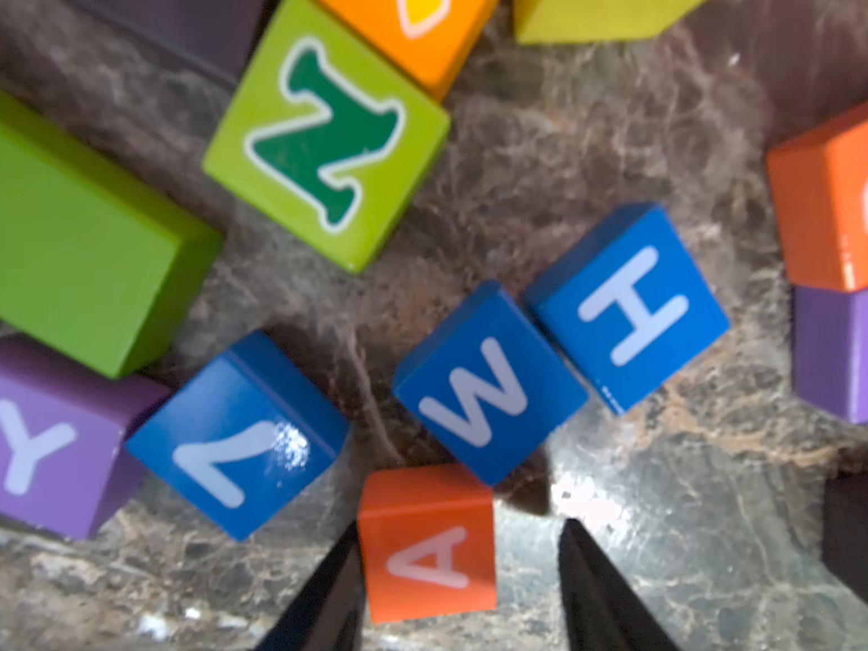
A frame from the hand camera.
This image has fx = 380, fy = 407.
In reality, the block at (429, 548) is 30 mm wide.
